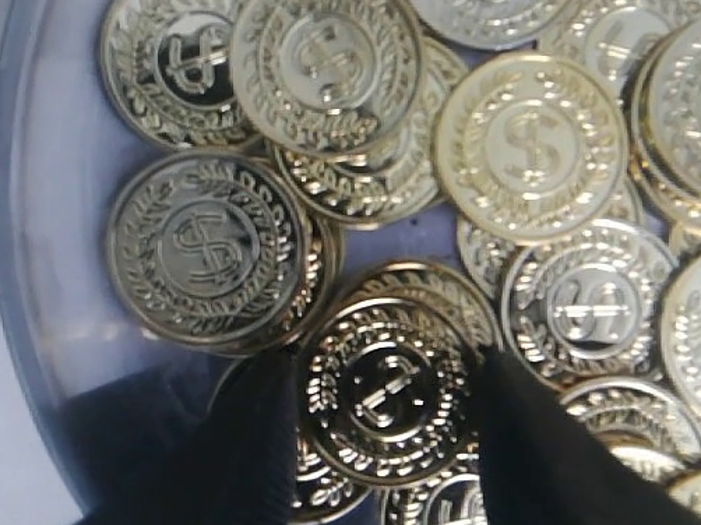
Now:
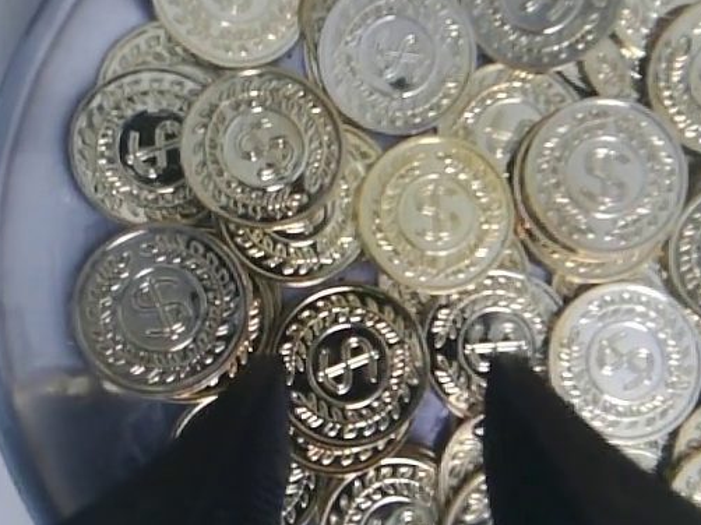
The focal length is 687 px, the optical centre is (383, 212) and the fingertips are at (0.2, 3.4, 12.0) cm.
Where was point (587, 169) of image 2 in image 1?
out of view
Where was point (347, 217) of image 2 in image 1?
[423, 148]
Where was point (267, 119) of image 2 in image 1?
[332, 26]
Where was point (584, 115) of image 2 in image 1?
out of view
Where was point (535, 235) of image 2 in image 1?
[654, 176]
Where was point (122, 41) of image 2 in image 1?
out of view
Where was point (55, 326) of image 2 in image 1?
[87, 262]
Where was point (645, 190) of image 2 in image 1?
out of view
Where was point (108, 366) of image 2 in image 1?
[146, 312]
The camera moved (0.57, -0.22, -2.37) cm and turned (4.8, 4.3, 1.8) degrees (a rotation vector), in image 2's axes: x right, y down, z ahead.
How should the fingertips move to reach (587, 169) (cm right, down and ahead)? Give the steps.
Match in image 1: out of view, so can't triangulate
Depth ≈ 15.1 cm
Right of the camera = (x - centre x) · depth / focal length = (587 - 383) · 15.1 / 687 = 4.5 cm
Down from the camera = (y - centre y) · depth / focal length = (169 - 212) · 15.1 / 687 = -0.9 cm
Offset = (right, down, depth) - fingertips = (4.5, -0.9, 15.1) - (0.2, 3.4, 12.0) = (4.3, -4.3, 3.1) cm
Between the fingers? no
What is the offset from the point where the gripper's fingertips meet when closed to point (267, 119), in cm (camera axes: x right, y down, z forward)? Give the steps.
Match in image 1: (332, 26)
Lens distortion: small
Without the rotation = (332, 26) rotated by (-4.8, -4.3, -1.8) degrees = (276, 88)
Disparity in y = 88 - 119 = -31 px
Pixels from centre = 88 - 212 = -124 px
Depth = (focal length · move down - pixels from centre · move ahead) / disparity = (687 · (-0.22) - (-124) · (-2.37)) / (-31) = (-151.14 - 293.88) / (-31) = -445.02 / (-31) = 14.4 cm
Right of the camera = (x - centre x) · depth / focal length = (267 - 383) · 14.4 / 687 = -2.4 cm
Down from the camera = (y - centre y) · depth / focal length = (119 - 212) · 14.4 / 687 = -1.9 cm
Offset = (right, down, depth) - fingertips = (-2.4, -1.9, 14.4) - (0.2, 3.4, 12.0) = (-2.6, -5.3, 2.4) cm
Between the fingers? no
